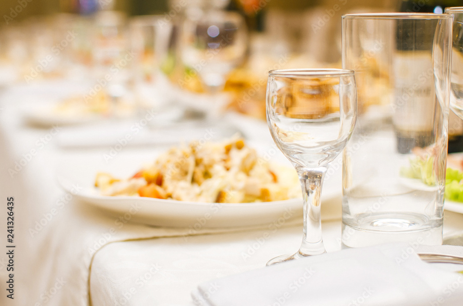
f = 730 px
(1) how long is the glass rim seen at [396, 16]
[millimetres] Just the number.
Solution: 67
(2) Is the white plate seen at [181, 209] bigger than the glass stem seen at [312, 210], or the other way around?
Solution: white plate
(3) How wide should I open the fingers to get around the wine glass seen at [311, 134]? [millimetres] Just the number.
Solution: 48
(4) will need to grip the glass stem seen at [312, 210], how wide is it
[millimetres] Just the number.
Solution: 10
